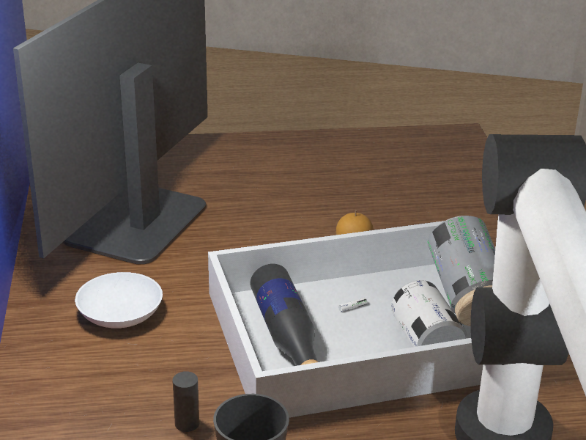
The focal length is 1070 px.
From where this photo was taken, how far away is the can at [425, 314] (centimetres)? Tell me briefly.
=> Close to 146cm.
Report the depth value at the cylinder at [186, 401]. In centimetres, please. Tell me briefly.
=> Its depth is about 134cm.
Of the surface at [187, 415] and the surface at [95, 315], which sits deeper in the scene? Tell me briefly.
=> The farther one is the surface at [95, 315].
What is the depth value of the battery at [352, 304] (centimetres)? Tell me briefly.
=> That's 159cm.
